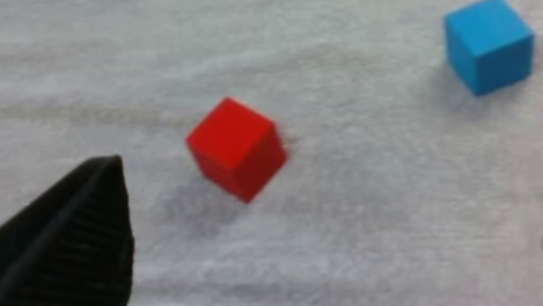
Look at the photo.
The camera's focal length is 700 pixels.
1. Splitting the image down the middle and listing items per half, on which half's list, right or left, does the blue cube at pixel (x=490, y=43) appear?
Right.
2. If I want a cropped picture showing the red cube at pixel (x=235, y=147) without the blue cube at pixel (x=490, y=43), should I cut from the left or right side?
Right.
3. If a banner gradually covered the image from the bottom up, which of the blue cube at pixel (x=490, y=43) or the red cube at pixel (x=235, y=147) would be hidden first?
The red cube.
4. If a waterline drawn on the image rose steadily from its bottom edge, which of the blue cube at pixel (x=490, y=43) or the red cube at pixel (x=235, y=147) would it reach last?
The blue cube.
